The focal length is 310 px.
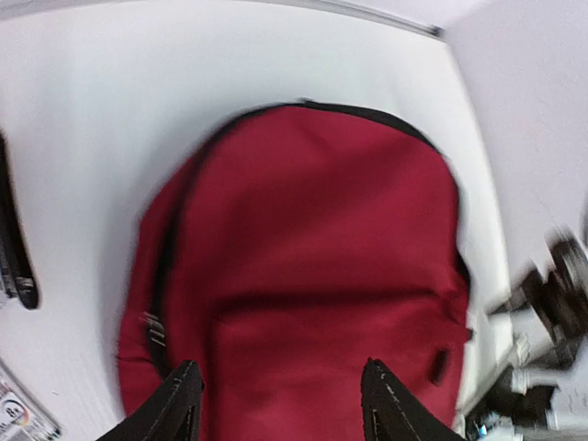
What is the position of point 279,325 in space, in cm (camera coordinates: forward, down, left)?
(20.2, 7.5, 0.4)

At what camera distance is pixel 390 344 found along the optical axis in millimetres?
240

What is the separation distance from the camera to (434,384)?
23.9cm

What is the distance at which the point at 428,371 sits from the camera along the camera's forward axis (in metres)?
0.24

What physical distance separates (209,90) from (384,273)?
243 mm

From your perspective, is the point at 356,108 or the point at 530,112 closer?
the point at 356,108

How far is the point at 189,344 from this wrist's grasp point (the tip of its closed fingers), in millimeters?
105

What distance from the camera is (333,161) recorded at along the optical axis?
10.04 inches

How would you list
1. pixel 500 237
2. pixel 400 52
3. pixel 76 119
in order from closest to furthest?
pixel 76 119
pixel 400 52
pixel 500 237

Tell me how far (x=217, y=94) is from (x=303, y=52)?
5.41 inches

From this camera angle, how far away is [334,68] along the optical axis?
1.247 feet

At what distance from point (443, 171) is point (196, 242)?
24.2 centimetres

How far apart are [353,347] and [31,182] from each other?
0.994ft

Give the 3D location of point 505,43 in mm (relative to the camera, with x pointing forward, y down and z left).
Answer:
(466, -352, -451)

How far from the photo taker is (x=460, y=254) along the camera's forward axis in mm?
298

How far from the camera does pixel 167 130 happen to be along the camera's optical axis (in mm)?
271

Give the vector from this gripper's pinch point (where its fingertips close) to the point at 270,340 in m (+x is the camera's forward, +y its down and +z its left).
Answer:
(0.109, 0.034, 0.011)

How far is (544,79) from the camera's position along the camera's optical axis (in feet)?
1.38

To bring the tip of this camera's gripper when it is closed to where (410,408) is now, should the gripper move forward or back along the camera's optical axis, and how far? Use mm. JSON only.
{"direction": "back", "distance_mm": 31}

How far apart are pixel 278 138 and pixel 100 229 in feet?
0.55

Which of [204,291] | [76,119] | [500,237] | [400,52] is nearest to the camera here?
[204,291]

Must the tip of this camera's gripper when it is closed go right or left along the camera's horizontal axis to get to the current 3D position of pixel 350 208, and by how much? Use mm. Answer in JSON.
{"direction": "right", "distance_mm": 50}

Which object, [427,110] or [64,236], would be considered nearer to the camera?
[64,236]

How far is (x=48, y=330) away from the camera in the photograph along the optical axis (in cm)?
19.7

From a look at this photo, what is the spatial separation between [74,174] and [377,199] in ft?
0.85

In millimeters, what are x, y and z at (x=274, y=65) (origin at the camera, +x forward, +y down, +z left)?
(336, -173, 14)

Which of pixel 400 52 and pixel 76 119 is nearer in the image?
pixel 76 119
